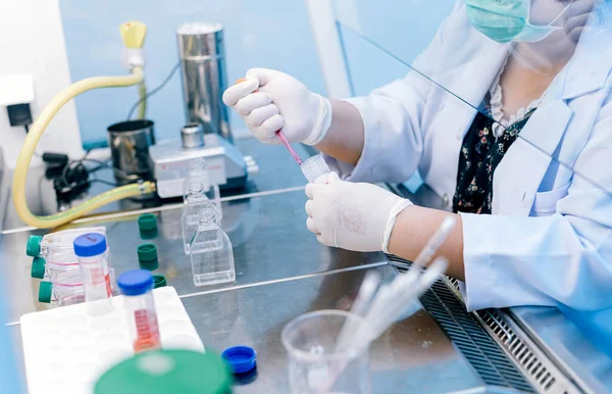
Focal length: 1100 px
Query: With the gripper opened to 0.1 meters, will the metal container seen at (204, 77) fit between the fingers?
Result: Yes
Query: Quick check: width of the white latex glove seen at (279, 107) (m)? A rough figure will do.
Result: 0.1 meters
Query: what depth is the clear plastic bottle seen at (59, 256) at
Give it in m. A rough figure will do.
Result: 1.5 meters
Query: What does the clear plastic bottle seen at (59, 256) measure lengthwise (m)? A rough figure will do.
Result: 0.1 meters
